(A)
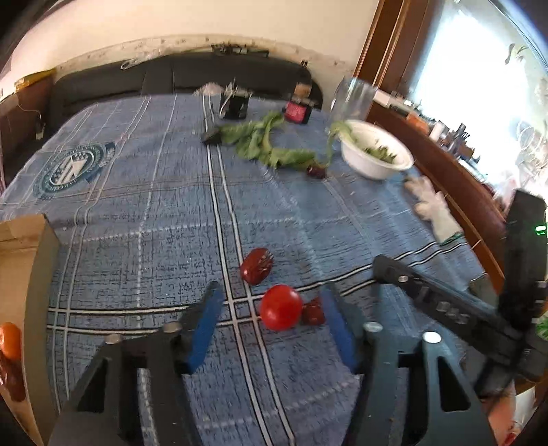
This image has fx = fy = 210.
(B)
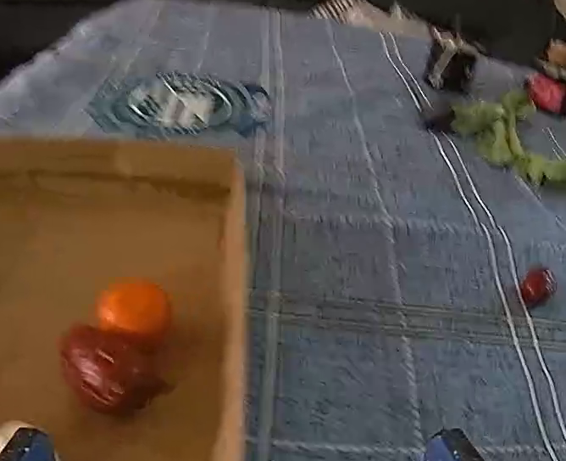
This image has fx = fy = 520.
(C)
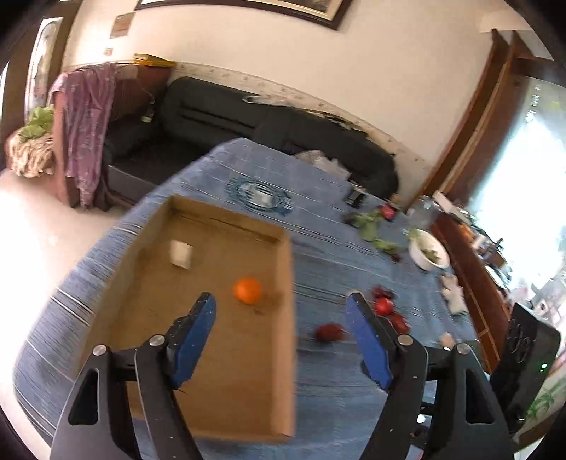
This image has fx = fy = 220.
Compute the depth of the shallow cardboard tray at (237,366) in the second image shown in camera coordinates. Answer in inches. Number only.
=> 7.6
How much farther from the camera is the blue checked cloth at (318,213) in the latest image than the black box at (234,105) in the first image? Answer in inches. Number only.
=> 7.1
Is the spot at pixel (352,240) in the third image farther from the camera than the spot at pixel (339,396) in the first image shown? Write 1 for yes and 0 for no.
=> 1
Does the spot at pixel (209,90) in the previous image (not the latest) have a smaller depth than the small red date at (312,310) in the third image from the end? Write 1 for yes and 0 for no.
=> 0
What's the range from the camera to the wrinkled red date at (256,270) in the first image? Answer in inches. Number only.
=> 6.1
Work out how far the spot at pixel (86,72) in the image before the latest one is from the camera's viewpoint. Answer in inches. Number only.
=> 18.1
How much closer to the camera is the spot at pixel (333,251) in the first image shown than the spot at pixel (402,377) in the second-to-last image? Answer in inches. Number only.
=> 1.6
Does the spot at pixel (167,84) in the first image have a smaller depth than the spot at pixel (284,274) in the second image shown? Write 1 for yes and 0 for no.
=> 0
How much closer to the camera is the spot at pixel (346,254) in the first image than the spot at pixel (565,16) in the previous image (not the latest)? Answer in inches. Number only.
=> 46.7
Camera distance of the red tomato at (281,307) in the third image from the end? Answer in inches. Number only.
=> 5.2
